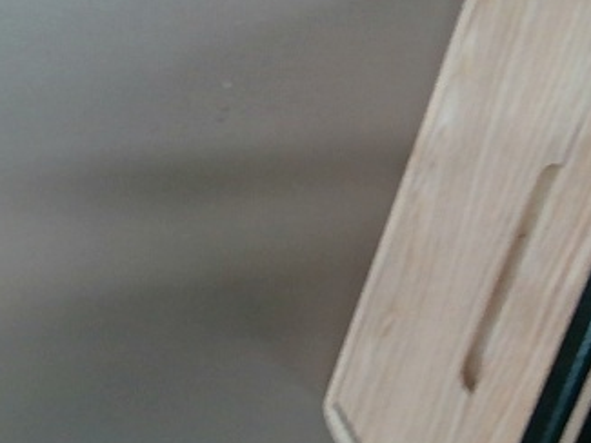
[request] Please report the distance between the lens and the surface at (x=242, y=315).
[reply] 50.0 cm
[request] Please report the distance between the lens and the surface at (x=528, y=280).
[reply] 34.0 cm
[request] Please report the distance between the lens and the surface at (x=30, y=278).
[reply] 45.3 cm
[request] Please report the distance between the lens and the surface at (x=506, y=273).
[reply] 35.9 cm
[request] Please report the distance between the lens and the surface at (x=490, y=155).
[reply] 39.9 cm
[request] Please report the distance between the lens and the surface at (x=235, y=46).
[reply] 44.2 cm
